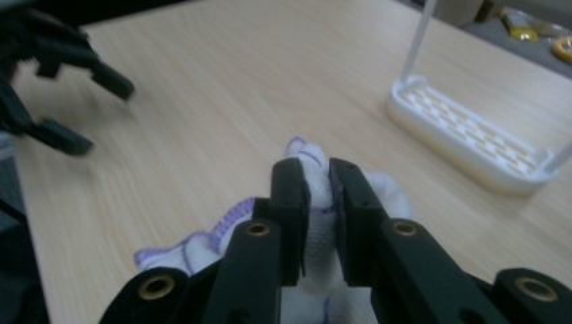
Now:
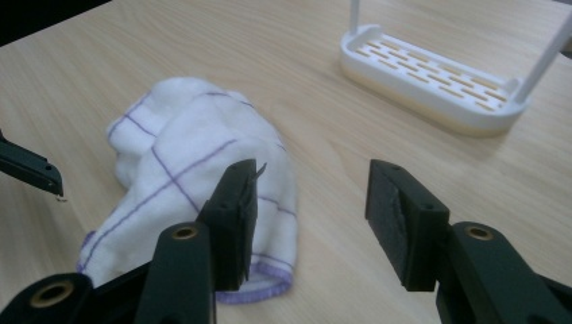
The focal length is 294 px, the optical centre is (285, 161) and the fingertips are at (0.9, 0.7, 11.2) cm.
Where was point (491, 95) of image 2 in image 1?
[521, 160]
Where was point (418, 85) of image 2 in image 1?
[458, 140]
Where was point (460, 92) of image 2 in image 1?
[494, 152]
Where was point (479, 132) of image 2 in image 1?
[508, 192]
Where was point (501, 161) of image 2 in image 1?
[525, 220]
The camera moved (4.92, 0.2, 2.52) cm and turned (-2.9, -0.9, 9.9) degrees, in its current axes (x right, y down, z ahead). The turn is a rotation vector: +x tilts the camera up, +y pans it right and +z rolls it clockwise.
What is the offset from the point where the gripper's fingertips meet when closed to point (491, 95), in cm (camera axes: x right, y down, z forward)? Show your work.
In image 1: (521, 160)
Lens distortion: small
With the camera's turn undone = (521, 160) rotated by (2.9, 0.9, -9.9) degrees = (525, 103)
Shift in x = 525 − 491 = 34 px
Pixels from centre = 525 − 285 = 240 px
Depth = (focal length × move right − pixels from centre × move ahead) / shift = (294 × 4.92 − 240 × 2.52) / 34 = (1446.48 − 604.8) / 34 = 841.68 / 34 = 24.8 cm
Right of the camera ≈ 17.6 cm
Down from the camera ≈ -5.7 cm
Offset = (right, down, depth) − fingertips = (17.6, -5.7, 24.8) − (0.9, 0.7, 11.2) = (16.7, -6.4, 13.6) cm
Between the fingers? no
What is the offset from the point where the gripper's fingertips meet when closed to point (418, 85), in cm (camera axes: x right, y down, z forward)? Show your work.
In image 1: (458, 140)
Lens distortion: small
With the camera's turn undone = (458, 140) rotated by (2.9, 0.9, -9.9) degrees = (458, 94)
Shift in x = 458 − 418 = 40 px
Pixels from centre = 458 − 285 = 173 px
Depth = (focal length × move right − pixels from centre × move ahead) / shift = (294 × 4.92 − 173 × 2.52) / 40 = (1446.48 − 435.96) / 40 = 1010.52 / 40 = 25.3 cm
Right of the camera = (x − centre x) × depth / focal length = (418 − 285) × 25.3 / 294 = 11.4 cm
Down from the camera = (y − centre y) × depth / focal length = (85 − 161) × 25.3 / 294 = -6.5 cm
Offset = (right, down, depth) − fingertips = (11.4, -6.5, 25.3) − (0.9, 0.7, 11.2) = (10.5, -7.2, 14.1) cm
Between the fingers? no
